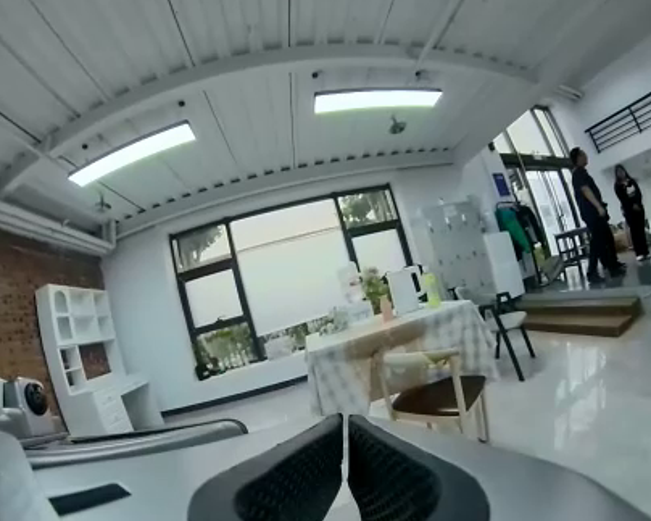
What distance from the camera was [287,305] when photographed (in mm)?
3467

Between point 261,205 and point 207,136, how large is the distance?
140.6 cm

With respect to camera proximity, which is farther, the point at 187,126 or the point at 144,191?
the point at 144,191

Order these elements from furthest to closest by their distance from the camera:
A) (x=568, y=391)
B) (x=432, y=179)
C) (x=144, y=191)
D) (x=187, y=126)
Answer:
(x=432, y=179), (x=144, y=191), (x=187, y=126), (x=568, y=391)

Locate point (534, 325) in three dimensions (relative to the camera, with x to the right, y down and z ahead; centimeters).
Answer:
(243.4, 67.5, 218.1)

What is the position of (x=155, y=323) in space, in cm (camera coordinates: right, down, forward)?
(-242.3, 80.5, 302.6)

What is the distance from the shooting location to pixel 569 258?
3.088 meters

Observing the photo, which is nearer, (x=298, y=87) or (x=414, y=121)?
(x=298, y=87)

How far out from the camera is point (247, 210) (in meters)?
3.642

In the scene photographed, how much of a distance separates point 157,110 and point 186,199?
5.380 feet

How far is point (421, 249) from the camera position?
3328mm

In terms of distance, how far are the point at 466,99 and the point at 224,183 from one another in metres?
3.322

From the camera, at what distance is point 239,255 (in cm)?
357.9

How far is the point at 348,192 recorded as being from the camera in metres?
3.892

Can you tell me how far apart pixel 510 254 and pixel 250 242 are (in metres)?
3.873

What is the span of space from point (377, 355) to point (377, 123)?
9.389 ft

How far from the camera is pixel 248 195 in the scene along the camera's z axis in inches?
138.11

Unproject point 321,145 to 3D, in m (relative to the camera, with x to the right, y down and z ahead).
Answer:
(-0.067, -1.490, 3.099)

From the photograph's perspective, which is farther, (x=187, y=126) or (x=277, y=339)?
(x=277, y=339)

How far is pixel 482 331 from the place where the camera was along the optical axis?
38.19 inches

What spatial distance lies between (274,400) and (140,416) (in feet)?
6.219

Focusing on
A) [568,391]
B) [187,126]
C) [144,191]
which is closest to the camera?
[568,391]

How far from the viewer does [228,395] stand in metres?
2.895
